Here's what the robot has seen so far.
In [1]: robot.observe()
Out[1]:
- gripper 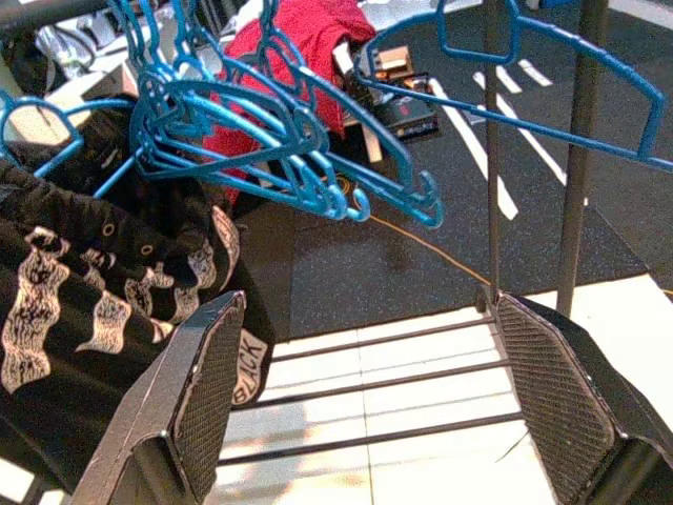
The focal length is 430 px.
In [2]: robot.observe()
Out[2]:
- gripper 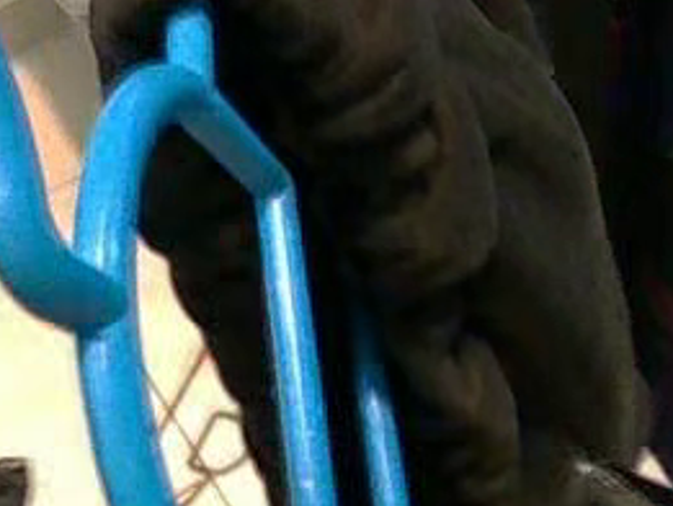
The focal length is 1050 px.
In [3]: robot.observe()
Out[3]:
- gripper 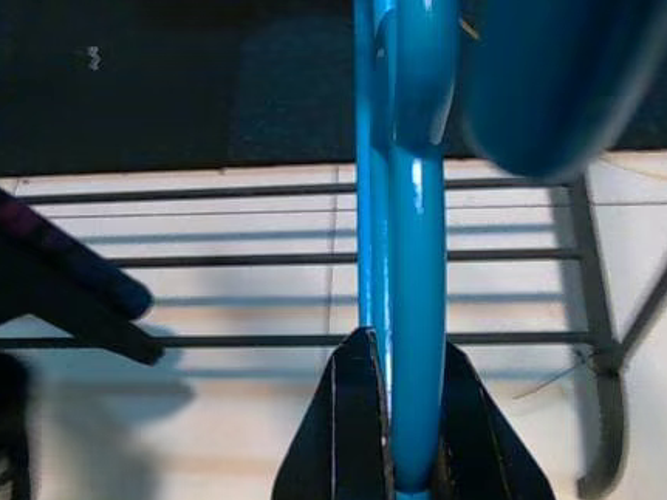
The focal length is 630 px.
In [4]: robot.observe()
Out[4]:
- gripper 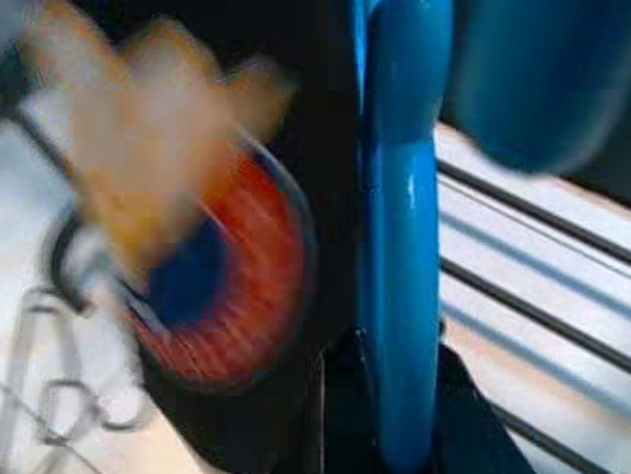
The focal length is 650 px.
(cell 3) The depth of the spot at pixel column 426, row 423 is 6.9 cm.
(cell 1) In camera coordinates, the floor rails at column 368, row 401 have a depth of 90.4 cm.
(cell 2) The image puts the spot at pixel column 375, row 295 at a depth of 19.3 cm.
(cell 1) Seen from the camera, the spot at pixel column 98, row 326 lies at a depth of 35.4 cm.
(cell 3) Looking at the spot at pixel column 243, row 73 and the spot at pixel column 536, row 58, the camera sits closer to the spot at pixel column 536, row 58.
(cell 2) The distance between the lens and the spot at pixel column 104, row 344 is 11.8 cm.
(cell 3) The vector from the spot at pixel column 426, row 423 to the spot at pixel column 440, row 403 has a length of 0.3 cm.
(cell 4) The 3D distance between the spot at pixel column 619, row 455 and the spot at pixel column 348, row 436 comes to 64.2 cm.
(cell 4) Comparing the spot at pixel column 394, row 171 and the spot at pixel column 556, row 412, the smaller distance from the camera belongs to the spot at pixel column 394, row 171.
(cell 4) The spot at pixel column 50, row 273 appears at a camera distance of 80.2 cm.
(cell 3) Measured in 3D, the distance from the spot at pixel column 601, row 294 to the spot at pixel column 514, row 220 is 18.3 cm.
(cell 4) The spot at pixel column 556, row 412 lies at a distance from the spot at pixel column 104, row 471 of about 47.6 cm.
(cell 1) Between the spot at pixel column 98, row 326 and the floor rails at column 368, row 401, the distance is 66.2 cm.
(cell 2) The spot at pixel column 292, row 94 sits 16.9 cm from the camera.
